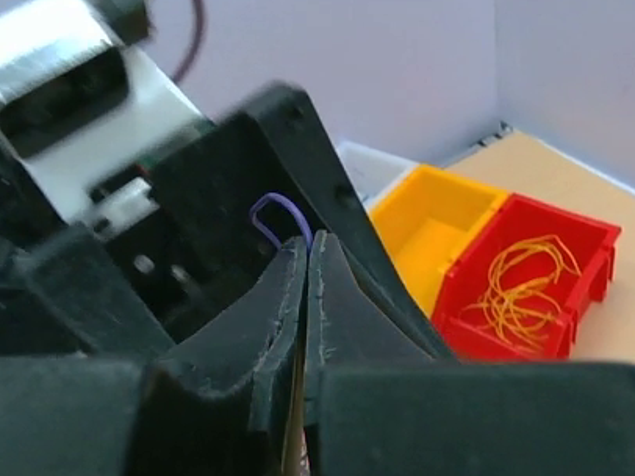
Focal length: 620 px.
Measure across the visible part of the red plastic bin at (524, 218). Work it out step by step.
Actual size ≈ 12.6 cm
Edge pixels: (454, 263), (586, 307)
Size in pixels = sqrt((586 - 454)^2 + (307 - 263)^2) = 139 px
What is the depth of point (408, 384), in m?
0.033
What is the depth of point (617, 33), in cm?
68.4
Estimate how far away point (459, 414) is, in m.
0.032
